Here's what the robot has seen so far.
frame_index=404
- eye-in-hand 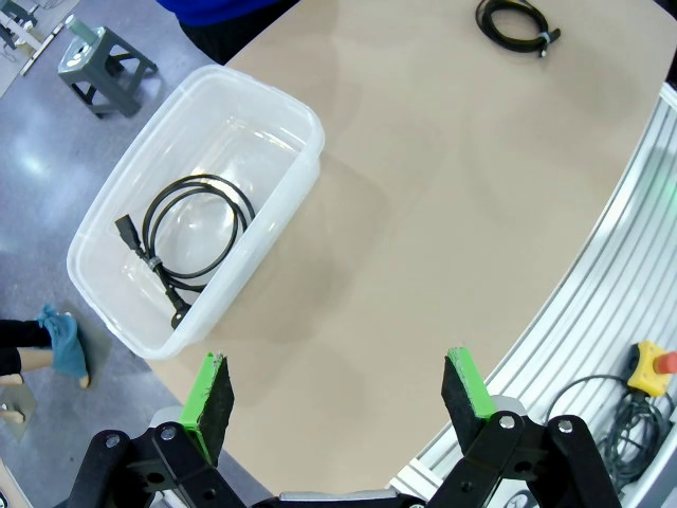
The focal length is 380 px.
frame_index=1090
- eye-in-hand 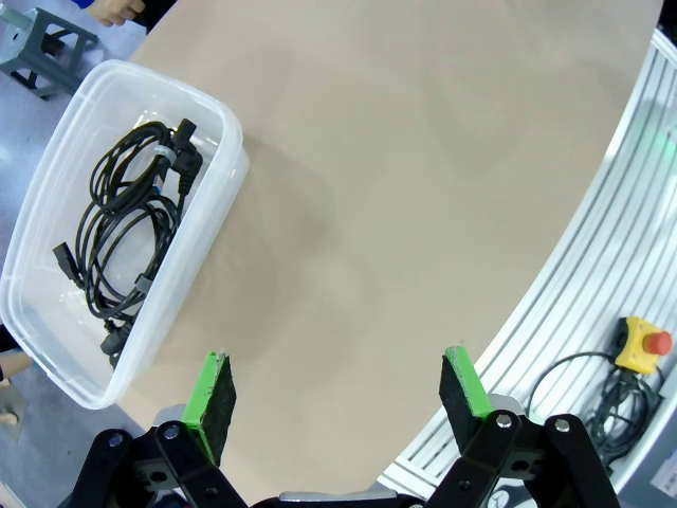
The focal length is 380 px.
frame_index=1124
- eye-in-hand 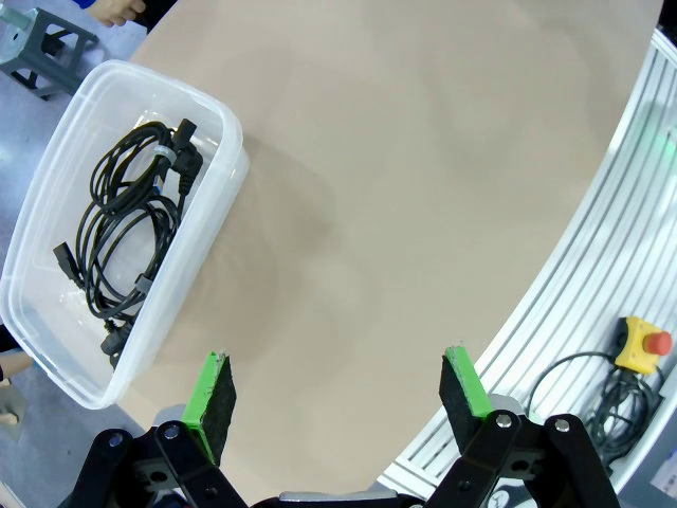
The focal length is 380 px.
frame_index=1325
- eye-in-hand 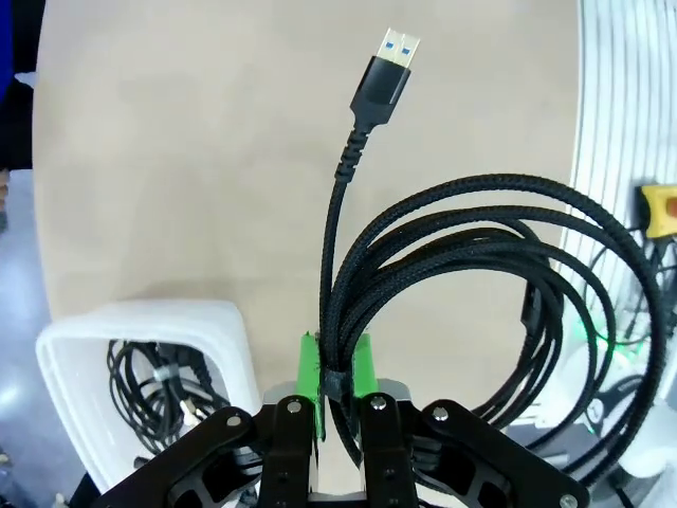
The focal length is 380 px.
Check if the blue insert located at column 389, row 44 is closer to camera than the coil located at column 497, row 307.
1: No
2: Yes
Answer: 2: Yes
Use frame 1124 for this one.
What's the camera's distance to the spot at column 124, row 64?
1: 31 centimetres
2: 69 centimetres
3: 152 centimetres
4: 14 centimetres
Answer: 1: 31 centimetres
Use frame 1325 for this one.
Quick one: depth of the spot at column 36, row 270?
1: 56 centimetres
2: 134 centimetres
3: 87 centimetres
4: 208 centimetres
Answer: 2: 134 centimetres
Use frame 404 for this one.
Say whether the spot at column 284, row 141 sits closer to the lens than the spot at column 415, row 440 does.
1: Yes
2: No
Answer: 2: No
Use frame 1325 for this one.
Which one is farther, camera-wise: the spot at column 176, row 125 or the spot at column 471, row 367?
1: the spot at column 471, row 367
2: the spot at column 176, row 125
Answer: 1: the spot at column 471, row 367
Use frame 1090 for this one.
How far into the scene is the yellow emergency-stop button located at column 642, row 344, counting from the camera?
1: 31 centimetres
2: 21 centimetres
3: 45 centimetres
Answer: 3: 45 centimetres
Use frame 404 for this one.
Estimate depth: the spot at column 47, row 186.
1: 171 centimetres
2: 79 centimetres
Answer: 1: 171 centimetres
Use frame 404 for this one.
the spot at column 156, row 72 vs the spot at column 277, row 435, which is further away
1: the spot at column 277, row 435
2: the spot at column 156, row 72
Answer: 2: the spot at column 156, row 72
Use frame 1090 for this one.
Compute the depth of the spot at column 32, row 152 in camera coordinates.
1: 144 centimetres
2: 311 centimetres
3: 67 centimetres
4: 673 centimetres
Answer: 1: 144 centimetres
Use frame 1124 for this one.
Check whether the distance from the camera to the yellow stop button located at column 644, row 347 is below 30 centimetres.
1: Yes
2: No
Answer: 2: No
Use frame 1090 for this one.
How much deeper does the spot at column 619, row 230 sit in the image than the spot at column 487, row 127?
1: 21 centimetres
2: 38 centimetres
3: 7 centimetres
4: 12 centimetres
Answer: 4: 12 centimetres
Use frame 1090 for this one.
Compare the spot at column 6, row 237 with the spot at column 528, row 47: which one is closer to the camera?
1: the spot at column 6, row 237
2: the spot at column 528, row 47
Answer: 2: the spot at column 528, row 47
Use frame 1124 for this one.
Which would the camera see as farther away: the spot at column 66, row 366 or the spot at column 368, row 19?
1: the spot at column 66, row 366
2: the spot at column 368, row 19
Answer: 2: the spot at column 368, row 19
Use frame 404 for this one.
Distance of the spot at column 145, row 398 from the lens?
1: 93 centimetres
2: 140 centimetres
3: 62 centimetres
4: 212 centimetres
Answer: 2: 140 centimetres
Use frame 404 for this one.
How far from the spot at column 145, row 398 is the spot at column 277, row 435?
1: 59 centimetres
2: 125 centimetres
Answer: 2: 125 centimetres
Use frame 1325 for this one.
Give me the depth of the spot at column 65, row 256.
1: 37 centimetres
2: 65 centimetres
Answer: 1: 37 centimetres
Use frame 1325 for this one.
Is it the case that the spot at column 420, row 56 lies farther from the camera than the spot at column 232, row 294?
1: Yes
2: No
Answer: 2: No
